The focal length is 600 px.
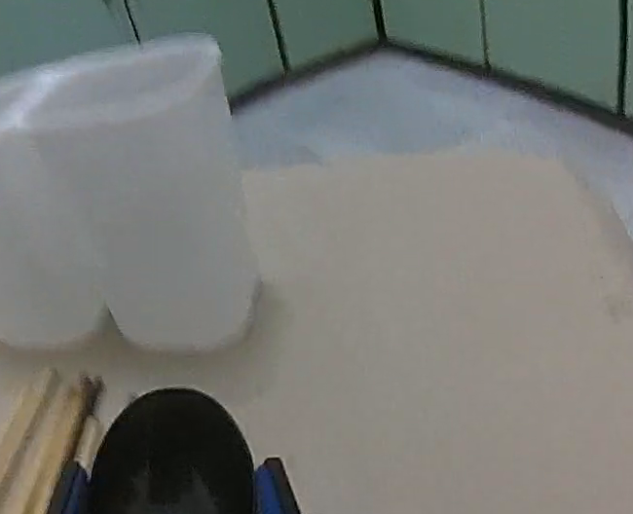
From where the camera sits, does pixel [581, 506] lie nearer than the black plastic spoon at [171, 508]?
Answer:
Nope.
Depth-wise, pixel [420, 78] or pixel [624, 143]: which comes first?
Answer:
The closer one is pixel [624, 143].
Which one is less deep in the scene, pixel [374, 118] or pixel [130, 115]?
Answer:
Pixel [130, 115] is closer.
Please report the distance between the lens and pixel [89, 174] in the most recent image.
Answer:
8.1 inches from the camera.
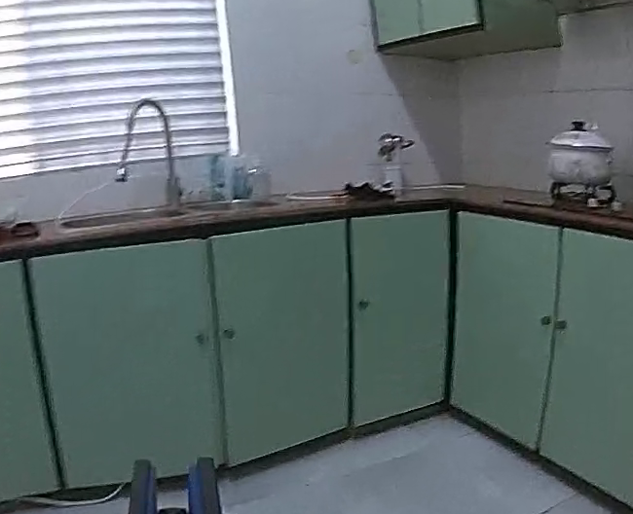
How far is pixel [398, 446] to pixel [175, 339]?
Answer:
It's about 34.2 inches.
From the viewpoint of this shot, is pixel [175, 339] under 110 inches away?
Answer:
Yep.
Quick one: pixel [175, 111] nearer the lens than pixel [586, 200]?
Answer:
Nope.
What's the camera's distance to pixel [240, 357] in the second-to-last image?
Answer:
That's 10.3 inches.
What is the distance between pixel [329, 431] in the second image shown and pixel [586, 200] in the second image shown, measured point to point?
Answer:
approx 44.3 inches
